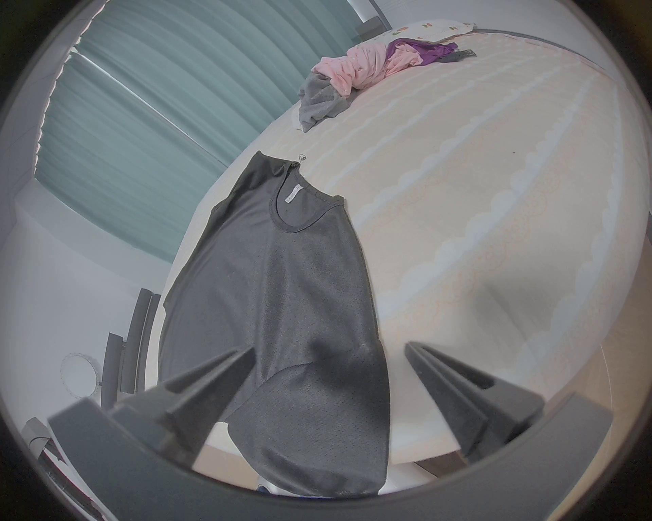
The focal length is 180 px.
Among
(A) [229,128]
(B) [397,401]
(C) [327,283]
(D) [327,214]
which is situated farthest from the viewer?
(A) [229,128]

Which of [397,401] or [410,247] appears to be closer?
[397,401]

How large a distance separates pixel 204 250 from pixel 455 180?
501 mm

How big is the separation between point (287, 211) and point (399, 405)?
0.771 ft

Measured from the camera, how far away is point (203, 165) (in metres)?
1.264

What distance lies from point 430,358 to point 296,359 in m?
0.092

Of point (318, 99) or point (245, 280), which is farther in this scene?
point (318, 99)

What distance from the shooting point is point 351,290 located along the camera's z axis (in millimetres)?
122

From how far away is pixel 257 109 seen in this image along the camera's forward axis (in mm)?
1069

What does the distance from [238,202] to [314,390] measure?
1.242 feet

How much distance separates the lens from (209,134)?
1092 mm

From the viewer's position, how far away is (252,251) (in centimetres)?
23.5

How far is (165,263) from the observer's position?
1.863 m

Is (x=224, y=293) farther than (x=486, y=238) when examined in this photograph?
Yes

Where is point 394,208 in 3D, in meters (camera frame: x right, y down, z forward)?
(0.057, -0.043, 0.138)

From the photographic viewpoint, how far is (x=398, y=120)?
0.622 ft

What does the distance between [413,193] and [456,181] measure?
0.037 m

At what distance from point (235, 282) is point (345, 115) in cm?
37.1

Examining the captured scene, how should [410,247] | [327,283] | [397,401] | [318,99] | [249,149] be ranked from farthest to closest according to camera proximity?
[249,149]
[318,99]
[327,283]
[410,247]
[397,401]

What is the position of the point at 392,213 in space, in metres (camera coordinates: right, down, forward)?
(0.055, -0.038, 0.136)

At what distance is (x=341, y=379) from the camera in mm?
95

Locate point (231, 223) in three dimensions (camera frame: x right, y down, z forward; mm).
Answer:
(-199, -78, 341)

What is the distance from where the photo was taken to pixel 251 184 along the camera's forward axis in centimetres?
33.4
